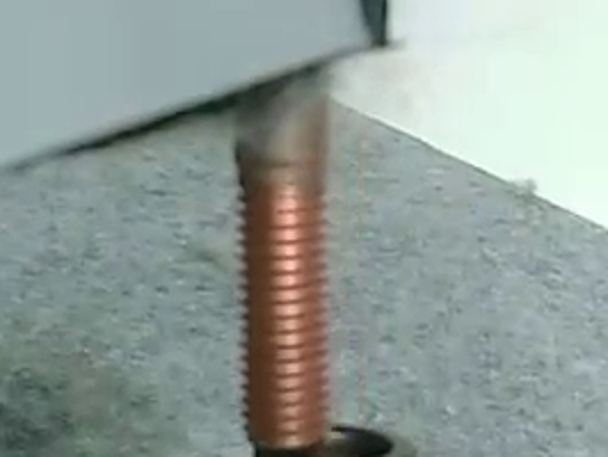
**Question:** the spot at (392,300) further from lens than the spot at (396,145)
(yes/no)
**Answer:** No

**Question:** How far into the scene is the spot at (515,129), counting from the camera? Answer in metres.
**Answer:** Roughly 0.516 metres.

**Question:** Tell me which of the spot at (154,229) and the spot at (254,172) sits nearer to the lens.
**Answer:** The spot at (254,172), by the look of it.

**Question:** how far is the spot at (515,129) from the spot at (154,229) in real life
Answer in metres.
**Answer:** It's about 0.190 metres.

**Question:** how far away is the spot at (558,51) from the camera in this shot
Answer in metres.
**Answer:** Around 0.490 metres.

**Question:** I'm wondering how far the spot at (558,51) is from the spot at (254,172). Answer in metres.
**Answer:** Around 0.401 metres.

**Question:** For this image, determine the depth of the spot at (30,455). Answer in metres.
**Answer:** I'd say 0.311 metres.

